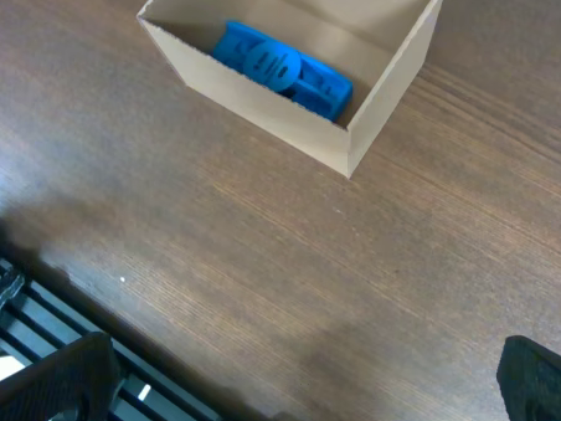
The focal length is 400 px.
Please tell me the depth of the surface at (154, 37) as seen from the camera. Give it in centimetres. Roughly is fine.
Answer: Approx. 32 cm.
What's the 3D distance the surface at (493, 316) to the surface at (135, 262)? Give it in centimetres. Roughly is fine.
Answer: Approx. 31 cm.
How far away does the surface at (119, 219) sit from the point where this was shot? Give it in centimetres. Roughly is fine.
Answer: Approx. 39 cm.
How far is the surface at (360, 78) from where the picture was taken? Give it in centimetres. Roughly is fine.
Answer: Approx. 38 cm.
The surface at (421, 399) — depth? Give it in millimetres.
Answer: Approx. 311 mm.
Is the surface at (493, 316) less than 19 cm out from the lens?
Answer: No.
